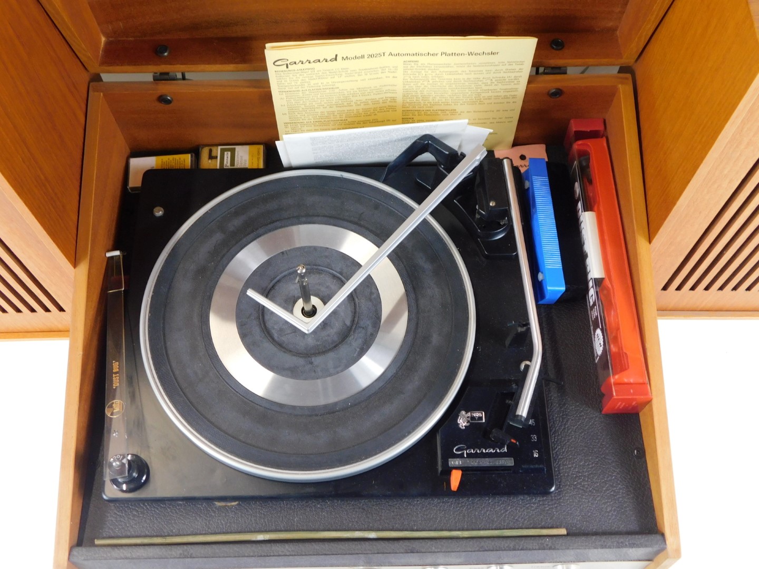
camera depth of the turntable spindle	89.8 centimeters
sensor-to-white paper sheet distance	95.8 centimeters
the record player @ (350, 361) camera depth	89.3 centimeters
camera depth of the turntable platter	89.0 centimeters
